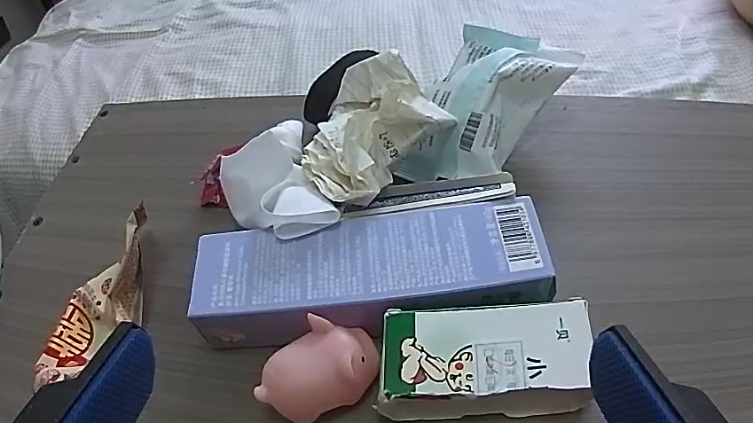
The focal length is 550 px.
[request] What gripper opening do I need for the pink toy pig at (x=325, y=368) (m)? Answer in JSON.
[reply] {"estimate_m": 0.035}
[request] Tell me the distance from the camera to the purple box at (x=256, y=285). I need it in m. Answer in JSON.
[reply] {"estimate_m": 0.219}
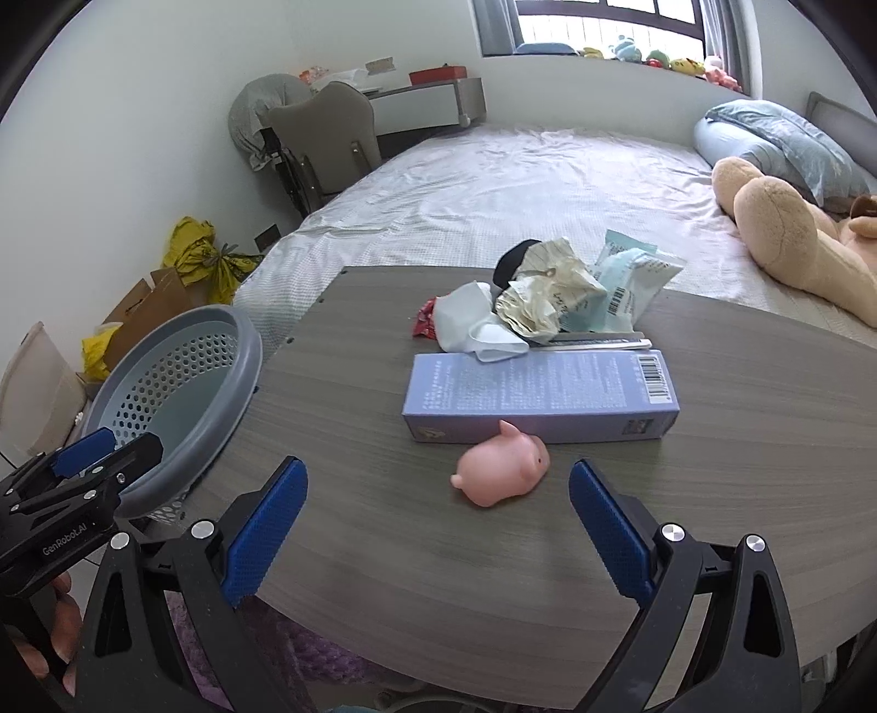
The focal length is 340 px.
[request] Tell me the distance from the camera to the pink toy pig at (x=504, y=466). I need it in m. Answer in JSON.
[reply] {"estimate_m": 0.153}
